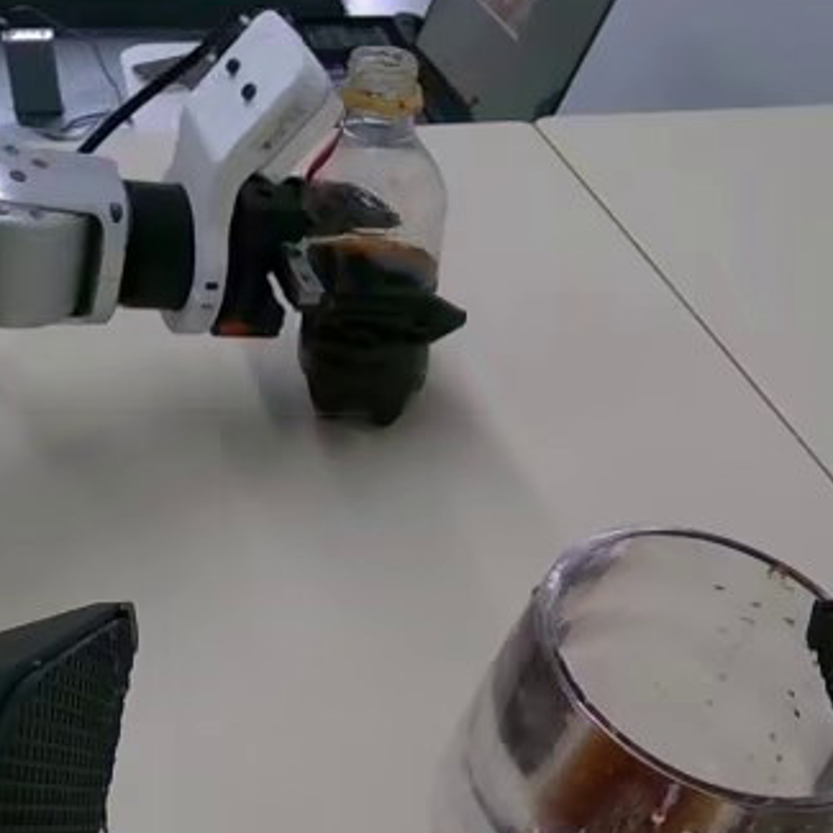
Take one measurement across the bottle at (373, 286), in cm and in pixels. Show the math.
Physical span ≈ 14.5 cm
Endpoints: (366, 418), (387, 47)
Apparent span = √((387 − 366)² + (418 − 47)²) = 372 px
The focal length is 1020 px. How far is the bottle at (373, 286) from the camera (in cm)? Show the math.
Distance from the camera = focal length × physical span / apparent span = 1020 × 14.5 / 372 = 39.8 cm
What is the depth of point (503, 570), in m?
0.391
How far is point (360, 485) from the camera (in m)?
0.419
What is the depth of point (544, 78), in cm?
84.0
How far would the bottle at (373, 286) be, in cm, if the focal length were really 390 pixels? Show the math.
Distance from the camera = focal length × physical span / apparent span = 390 × 14.5 / 372 = 15.2 cm
